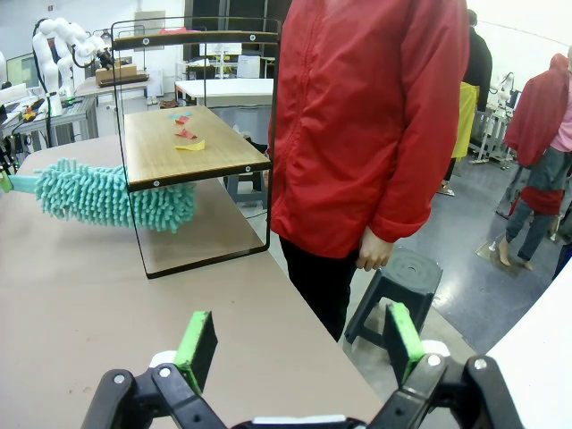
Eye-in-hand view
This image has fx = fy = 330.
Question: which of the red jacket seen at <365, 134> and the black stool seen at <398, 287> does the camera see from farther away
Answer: The black stool

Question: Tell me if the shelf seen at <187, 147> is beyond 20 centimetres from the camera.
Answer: Yes

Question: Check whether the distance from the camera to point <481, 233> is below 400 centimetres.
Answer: Yes

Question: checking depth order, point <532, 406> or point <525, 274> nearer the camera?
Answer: Point <532, 406>

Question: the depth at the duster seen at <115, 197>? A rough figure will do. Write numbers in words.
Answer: Forty-seven centimetres

